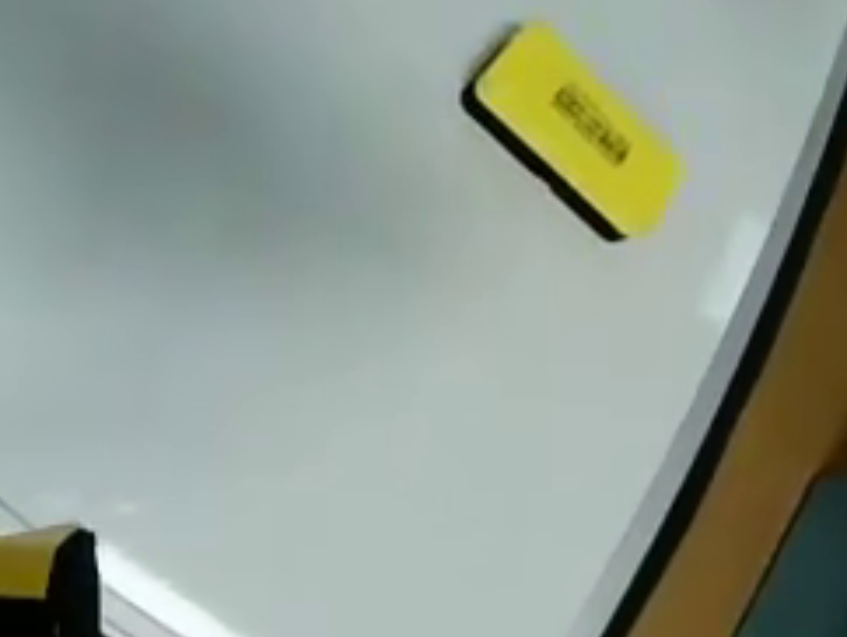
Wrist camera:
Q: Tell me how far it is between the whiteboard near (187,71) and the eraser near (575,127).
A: I get 18 cm.
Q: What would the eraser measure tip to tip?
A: I make the eraser about 12 cm.
